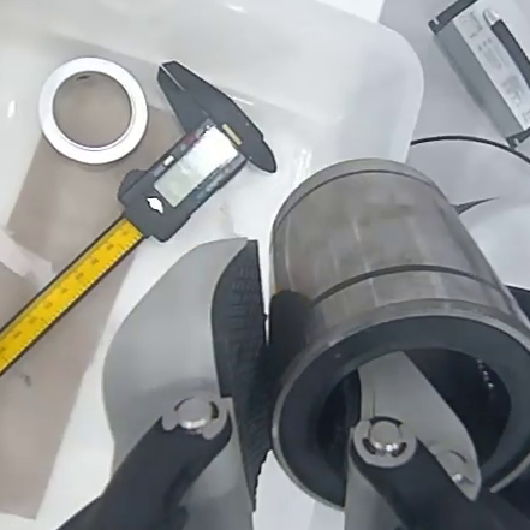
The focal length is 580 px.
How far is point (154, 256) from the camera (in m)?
0.295
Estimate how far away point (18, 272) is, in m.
0.279
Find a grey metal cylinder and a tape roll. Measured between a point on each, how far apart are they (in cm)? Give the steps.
Grey metal cylinder: pixel (375, 262), depth ≈ 11.7 cm
Tape roll: pixel (113, 152), depth ≈ 27.3 cm
Gap across the image ≈ 11.8 cm
Depth gap = 27.3 - 11.7 = 15.6 cm
Straight-line distance = √(gap across the image² + depth gap²) = √(11.8² + 15.6²) = 19.6 cm
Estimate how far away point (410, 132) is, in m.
0.224
